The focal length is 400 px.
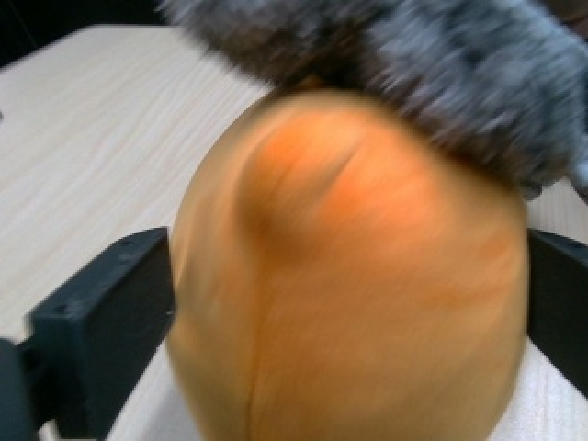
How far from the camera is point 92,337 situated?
0.199 feet

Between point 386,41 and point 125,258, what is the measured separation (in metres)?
0.07

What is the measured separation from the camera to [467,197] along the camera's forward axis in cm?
7.6

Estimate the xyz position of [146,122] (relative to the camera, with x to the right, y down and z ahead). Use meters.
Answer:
(-0.124, -0.083, 0.339)

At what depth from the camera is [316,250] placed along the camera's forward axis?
2.77 inches

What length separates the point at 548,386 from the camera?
152mm

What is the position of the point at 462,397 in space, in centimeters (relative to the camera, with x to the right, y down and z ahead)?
(3.8, 4.0, 8.7)

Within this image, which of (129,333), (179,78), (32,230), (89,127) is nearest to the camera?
(129,333)

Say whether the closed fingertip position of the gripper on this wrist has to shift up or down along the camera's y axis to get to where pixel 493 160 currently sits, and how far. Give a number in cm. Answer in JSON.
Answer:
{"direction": "up", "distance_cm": 2.0}

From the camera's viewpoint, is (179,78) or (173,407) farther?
(179,78)

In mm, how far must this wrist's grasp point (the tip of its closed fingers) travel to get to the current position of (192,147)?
219

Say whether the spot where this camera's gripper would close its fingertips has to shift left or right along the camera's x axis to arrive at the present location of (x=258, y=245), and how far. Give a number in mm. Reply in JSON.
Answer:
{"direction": "left", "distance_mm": 21}

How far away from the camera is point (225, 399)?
3.61 inches

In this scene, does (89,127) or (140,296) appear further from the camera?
(89,127)

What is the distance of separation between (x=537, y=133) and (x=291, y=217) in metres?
0.06

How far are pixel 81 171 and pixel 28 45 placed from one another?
4.726 ft

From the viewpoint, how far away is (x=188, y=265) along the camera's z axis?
0.280 feet

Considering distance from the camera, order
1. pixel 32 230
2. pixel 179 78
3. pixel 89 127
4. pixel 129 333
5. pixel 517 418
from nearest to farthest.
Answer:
pixel 129 333
pixel 517 418
pixel 32 230
pixel 89 127
pixel 179 78

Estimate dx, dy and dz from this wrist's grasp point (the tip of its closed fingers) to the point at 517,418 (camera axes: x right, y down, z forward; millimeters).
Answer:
(70, 66, 32)

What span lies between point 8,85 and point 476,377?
519 millimetres

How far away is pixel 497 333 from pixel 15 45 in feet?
6.15

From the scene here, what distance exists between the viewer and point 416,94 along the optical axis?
0.08 meters

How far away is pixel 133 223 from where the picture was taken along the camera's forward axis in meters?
0.25

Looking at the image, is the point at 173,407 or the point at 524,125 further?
the point at 173,407

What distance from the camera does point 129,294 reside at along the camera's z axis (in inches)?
2.80

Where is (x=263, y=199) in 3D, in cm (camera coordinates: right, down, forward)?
(-0.6, -0.4, 8.2)
